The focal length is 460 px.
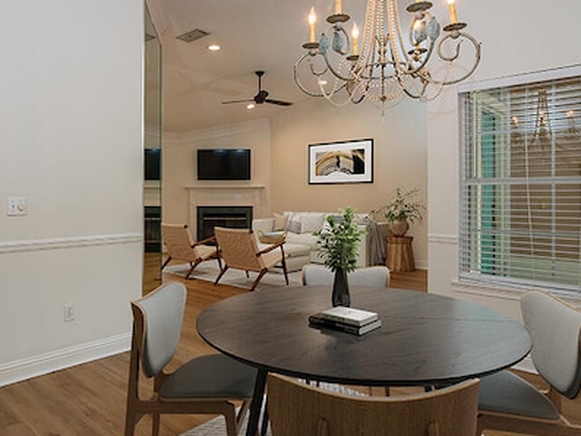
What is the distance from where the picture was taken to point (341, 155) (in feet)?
28.0

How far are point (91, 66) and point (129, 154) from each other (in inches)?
26.8

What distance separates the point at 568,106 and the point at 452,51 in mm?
837

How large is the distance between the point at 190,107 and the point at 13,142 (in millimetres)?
5676

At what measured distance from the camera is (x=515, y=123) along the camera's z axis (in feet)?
10.6

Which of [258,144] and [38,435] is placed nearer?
[38,435]

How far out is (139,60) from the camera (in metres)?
3.39

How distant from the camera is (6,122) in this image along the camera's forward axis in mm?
2654

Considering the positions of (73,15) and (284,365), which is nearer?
(284,365)

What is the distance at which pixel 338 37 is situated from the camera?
2.00 m

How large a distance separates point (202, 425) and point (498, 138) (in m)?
2.66

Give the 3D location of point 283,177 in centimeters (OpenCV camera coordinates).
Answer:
(-18, -85, 943)

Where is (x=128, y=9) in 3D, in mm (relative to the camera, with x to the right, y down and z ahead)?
(-1233, -1581, 3284)

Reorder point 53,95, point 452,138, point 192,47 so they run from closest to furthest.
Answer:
point 53,95 < point 452,138 < point 192,47

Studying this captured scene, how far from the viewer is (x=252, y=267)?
5912mm

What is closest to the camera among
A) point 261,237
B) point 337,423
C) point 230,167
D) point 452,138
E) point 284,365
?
point 337,423

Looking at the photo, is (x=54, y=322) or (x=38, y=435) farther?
(x=54, y=322)

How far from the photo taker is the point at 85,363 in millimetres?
3128

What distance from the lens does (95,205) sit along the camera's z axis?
3.16 meters

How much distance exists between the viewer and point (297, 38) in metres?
4.92

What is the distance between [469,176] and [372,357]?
2.34m

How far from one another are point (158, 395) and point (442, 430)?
1.08 meters

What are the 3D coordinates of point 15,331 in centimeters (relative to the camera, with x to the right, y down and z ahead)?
(-174, 71, 278)
